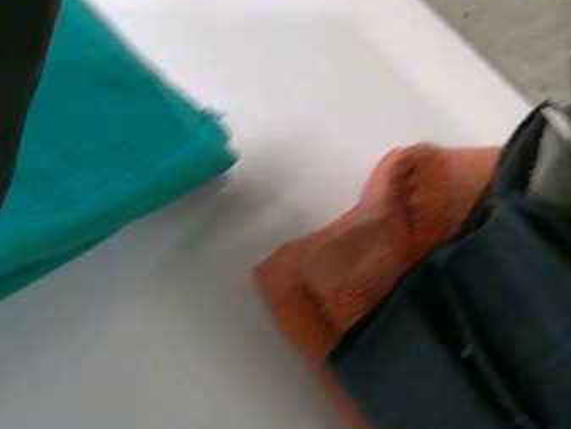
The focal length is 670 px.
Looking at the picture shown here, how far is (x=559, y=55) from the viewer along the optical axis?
0.563 metres

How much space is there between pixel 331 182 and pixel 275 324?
0.333 ft

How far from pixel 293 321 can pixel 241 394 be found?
0.030 meters

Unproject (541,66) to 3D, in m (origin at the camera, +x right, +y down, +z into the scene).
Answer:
(0.228, -0.132, 0.578)

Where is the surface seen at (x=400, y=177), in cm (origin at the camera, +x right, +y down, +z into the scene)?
(4.1, -1.3, 23.6)

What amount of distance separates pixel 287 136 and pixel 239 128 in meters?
0.028

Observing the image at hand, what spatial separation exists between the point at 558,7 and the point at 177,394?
489mm

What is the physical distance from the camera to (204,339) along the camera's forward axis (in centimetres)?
22.0

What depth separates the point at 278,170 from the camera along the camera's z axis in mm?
306

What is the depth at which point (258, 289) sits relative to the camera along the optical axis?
0.815ft

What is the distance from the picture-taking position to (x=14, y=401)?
0.581 ft

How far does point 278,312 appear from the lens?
0.230 m

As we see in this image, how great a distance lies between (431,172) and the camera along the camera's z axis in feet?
0.772

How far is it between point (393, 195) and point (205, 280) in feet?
0.236

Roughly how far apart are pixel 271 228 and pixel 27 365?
0.117 metres

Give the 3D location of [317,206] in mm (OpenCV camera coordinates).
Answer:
(15, -4, 305)

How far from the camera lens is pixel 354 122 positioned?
1.230 ft

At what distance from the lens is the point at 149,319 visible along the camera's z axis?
8.39 inches
